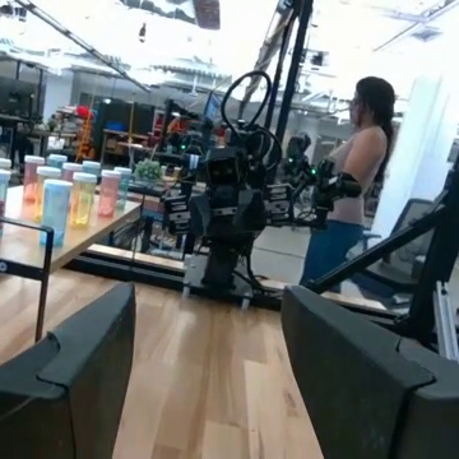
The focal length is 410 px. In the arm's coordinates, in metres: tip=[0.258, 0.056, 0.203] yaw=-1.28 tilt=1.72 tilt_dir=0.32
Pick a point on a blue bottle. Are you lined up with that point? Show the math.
Blue bottle: pixel (55, 186)
Where the gripper would land if lowered straight down: below the picture
Error right in the picture ≈ -0.124 m
Error up in the picture ≈ 0.278 m
Picture right, in the arm's axes = (cos(yaw), sin(yaw)) = (cos(-1.28), sin(-1.28)) = (0.287, -0.958)
Picture up, in the arm's axes = (-sin(yaw), cos(yaw)) = (0.958, 0.287)
Move = error right × picture right + error up × picture up = -0.124 × (0.287, -0.958) + 0.278 × (0.958, 0.287) = (0.231, 0.199) m
Goal = tip + move = (0.258, 0.056) + (0.231, 0.199) = (0.489, 0.255) m
Distance to move = √(0.231² + 0.199²) = 0.305 m
Lined up (within 0.02 m)? 0.305 ≥ 0.02, so no
